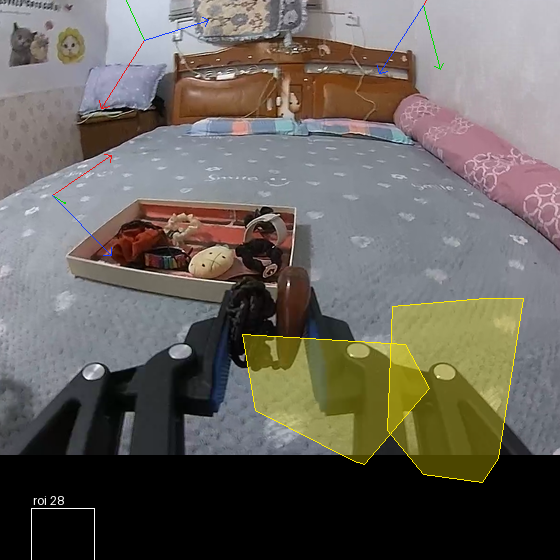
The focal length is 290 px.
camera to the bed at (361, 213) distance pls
59.7cm

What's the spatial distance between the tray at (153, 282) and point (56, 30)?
224.8cm

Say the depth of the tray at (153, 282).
34.3cm

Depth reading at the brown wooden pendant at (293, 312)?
9.7cm

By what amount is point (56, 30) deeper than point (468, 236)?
75.2cm

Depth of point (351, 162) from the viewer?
103.1cm

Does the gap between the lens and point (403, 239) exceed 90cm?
no

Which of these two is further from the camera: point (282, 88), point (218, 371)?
point (282, 88)

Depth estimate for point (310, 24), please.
173.2cm

